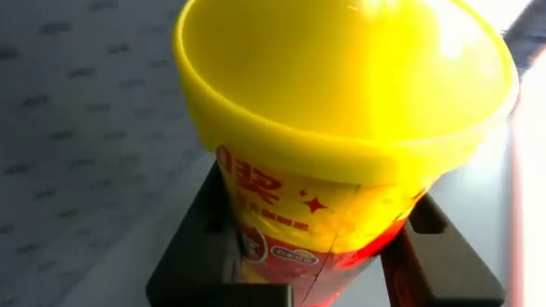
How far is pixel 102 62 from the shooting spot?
18.1 cm

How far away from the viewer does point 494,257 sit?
0.25m

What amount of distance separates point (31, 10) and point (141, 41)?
2.59 inches

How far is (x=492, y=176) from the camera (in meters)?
0.30

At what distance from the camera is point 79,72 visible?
0.17 meters

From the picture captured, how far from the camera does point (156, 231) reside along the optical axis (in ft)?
0.83

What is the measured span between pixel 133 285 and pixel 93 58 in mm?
159

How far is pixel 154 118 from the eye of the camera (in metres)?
0.24

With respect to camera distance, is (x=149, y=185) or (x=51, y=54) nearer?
(x=51, y=54)

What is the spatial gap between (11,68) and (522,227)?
0.38 m

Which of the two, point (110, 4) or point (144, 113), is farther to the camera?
point (144, 113)

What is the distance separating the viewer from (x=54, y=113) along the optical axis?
16.8 cm

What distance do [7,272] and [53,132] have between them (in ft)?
0.28

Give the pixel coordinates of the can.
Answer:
(330,120)

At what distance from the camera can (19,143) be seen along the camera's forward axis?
0.516 feet

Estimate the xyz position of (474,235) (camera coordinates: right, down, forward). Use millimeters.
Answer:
(175, 72, 260)

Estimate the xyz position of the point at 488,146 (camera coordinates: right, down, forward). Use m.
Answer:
(0.236, -0.007, 0.327)
